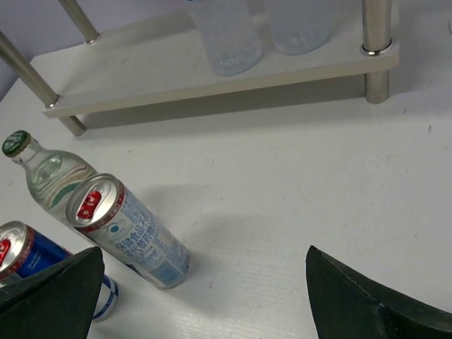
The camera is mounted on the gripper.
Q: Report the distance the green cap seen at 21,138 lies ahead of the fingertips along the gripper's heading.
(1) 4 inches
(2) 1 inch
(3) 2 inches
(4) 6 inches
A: 4
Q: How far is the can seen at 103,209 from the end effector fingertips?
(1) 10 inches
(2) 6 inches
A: 2
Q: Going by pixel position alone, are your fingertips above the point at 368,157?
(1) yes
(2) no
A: 2
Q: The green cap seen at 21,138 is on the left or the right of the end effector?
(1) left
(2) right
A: 1
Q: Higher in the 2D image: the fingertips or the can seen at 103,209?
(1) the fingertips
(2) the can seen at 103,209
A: 2
